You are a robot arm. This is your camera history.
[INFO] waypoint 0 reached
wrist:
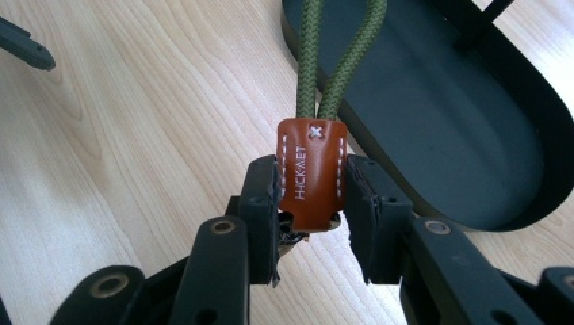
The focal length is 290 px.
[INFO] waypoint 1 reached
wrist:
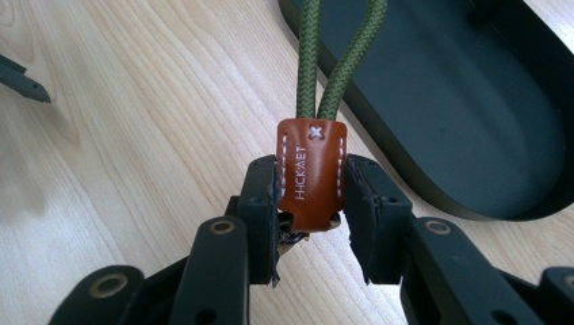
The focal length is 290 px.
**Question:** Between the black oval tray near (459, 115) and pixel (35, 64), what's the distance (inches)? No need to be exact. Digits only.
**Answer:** 13

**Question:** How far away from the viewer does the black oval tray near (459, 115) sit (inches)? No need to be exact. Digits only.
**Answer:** 9

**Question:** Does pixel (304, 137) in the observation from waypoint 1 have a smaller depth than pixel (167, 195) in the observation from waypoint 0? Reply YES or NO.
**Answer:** YES

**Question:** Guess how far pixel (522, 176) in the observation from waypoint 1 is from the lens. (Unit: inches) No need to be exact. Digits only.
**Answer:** 9

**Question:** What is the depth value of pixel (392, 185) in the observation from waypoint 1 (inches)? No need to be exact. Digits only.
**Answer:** 3

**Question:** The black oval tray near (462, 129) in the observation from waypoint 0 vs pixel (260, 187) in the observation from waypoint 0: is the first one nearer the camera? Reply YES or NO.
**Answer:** NO

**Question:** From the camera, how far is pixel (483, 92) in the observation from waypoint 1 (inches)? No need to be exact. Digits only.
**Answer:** 9

